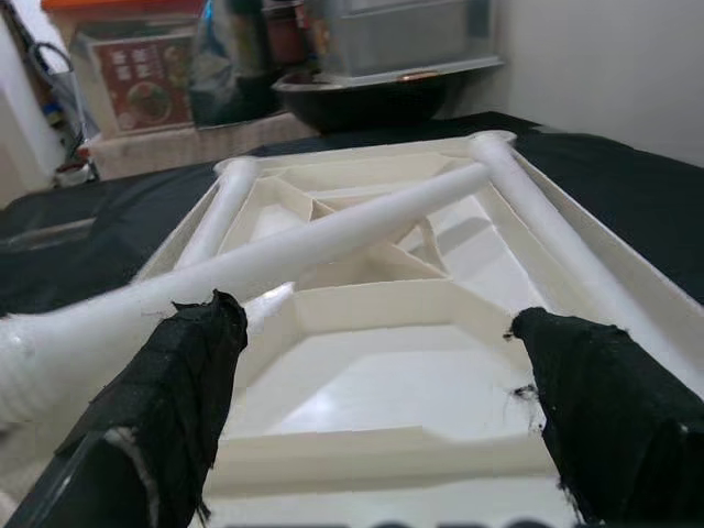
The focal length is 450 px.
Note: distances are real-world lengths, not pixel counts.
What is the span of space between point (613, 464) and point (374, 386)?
15.3 cm

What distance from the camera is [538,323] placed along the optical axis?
0.311ft

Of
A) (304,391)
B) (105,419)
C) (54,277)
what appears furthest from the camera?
(54,277)

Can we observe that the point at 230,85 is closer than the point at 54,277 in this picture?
No

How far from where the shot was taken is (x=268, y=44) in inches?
39.55

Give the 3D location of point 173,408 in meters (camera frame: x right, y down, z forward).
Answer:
(-0.027, 0.021, 0.067)

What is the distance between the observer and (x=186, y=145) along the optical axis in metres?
1.006

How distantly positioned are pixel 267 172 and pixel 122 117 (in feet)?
2.328

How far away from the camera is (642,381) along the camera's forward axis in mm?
67

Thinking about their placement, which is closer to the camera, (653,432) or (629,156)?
(653,432)

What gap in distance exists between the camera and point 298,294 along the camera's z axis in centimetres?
25.4

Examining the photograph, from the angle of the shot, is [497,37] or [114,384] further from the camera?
[497,37]

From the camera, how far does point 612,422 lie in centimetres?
7.0

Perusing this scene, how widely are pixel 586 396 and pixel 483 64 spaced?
0.750 metres

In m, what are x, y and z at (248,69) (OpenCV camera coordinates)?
(-0.241, -0.440, 0.998)

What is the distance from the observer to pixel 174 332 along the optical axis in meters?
0.078

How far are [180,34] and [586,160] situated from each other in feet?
2.753

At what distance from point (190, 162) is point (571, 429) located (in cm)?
105.7

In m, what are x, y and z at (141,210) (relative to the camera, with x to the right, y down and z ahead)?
(-0.257, -0.069, 0.538)

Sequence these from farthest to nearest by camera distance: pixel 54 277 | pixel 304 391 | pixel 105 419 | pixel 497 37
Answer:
pixel 497 37 → pixel 54 277 → pixel 304 391 → pixel 105 419

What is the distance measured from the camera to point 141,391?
0.211ft

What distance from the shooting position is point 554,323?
0.292ft
